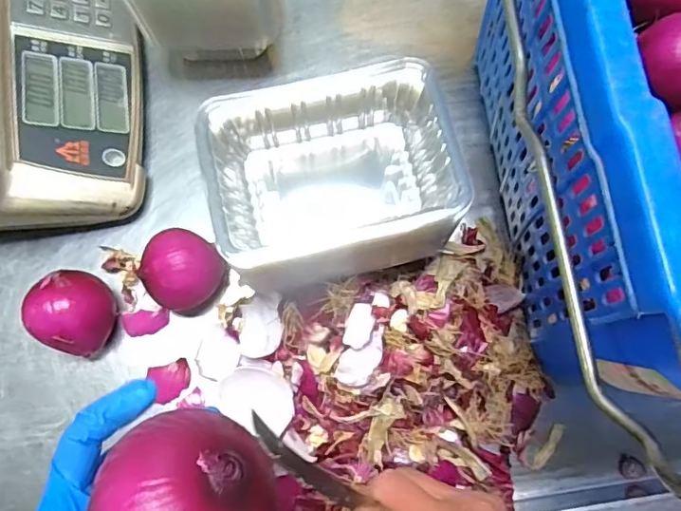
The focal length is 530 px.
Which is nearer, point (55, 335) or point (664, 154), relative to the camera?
point (664, 154)

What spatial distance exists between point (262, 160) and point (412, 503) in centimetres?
27.7

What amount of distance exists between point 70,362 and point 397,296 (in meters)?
0.31

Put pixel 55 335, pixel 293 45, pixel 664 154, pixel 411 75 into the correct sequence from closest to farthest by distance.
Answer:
pixel 664 154 < pixel 411 75 < pixel 55 335 < pixel 293 45

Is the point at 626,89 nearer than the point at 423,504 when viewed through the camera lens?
Yes

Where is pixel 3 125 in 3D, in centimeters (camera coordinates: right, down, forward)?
(-29.0, -11.1, 45.8)

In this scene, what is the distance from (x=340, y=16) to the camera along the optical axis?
576mm

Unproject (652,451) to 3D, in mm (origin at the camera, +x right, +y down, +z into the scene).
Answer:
(160, 101, 275)

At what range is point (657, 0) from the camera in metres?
0.42

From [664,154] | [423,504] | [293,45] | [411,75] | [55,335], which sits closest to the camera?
[664,154]

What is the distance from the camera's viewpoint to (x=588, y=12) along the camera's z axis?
0.25 meters

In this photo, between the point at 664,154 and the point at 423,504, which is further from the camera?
the point at 423,504

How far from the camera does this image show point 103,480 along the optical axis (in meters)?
0.24

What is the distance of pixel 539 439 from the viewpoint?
18.66 inches

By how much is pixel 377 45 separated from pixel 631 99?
14.85 inches

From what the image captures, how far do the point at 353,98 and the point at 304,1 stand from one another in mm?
238

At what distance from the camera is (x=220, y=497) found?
23.7 centimetres

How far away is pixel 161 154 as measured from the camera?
542 millimetres

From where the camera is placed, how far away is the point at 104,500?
0.778ft

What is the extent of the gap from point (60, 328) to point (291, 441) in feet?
0.69

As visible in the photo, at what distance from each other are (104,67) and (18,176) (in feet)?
0.45

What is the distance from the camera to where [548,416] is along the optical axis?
471 mm

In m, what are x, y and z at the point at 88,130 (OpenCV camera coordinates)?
(-0.233, -0.115, 0.493)
